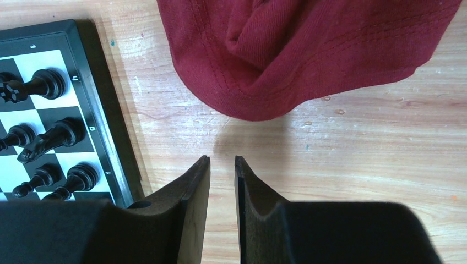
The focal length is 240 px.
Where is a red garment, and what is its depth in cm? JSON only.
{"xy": [268, 54], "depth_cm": 9.3}
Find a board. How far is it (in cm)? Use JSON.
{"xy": [55, 46], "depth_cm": 13.1}
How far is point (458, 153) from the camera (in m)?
0.134
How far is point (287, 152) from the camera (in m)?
0.151
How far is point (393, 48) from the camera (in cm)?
11.0
